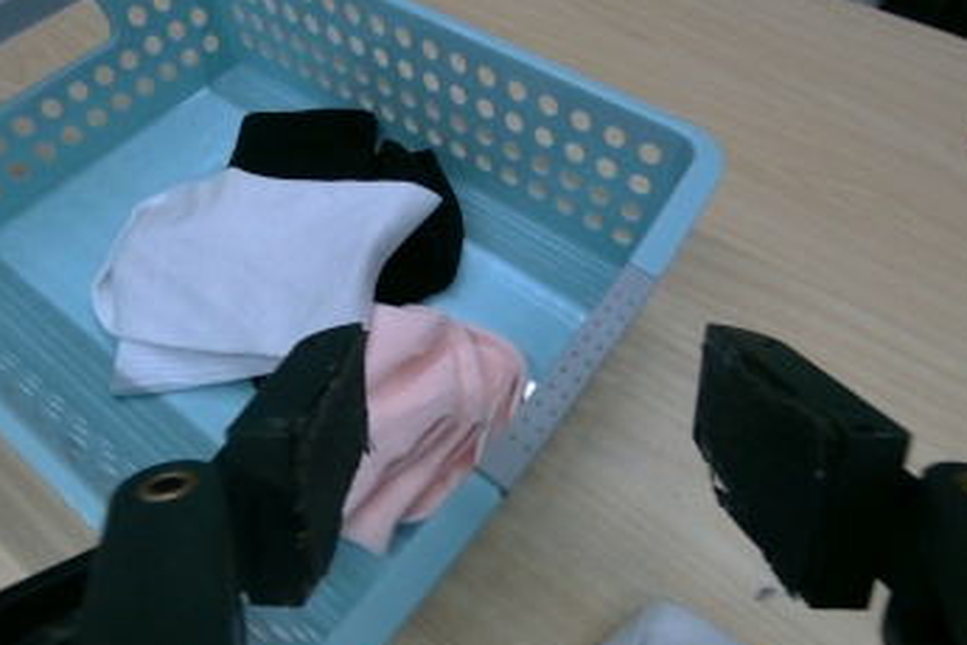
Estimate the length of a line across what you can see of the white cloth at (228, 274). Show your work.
True size ≈ 14.2 cm
Opposite edges: (93, 305), (408, 235)
Size in pixels = √((408 - 93)² + (305 - 235)²) = 323 px
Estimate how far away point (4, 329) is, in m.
0.265
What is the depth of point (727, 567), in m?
0.217
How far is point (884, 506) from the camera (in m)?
0.068
